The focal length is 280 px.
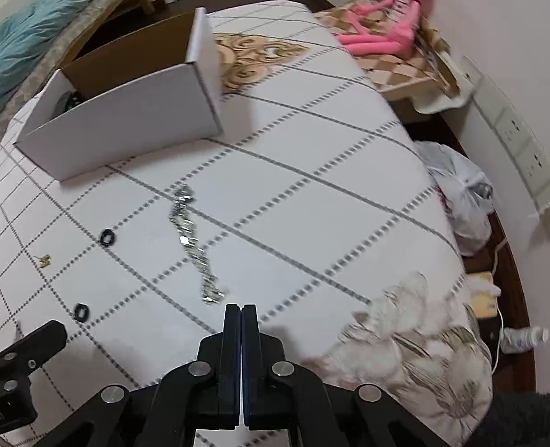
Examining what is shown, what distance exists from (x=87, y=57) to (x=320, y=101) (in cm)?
24.7

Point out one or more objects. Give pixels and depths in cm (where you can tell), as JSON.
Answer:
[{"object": "silver chain bracelet", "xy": [192, 241]}, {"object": "white cardboard box", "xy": [133, 123], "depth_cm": 18.2}, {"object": "pink plush toy", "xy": [391, 22]}]

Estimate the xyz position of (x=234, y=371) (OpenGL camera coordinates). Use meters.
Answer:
(-0.011, -0.045, -0.076)

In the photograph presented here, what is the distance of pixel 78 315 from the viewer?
0.513ft

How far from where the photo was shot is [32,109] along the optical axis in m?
0.176

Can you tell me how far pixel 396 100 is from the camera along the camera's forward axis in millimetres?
541

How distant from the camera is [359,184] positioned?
178mm

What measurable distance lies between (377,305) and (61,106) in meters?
0.308

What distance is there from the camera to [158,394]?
2.32 inches

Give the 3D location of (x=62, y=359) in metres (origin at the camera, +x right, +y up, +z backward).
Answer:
(-0.153, -0.099, -0.141)

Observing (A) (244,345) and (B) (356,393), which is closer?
(B) (356,393)

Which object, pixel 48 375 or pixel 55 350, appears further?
pixel 48 375

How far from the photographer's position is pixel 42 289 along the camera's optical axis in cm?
16.9

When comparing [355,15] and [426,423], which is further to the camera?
[355,15]

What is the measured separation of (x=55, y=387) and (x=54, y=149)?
0.650 ft

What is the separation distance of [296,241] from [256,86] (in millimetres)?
157

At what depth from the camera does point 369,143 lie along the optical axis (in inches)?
7.56

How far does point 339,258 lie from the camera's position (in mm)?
158
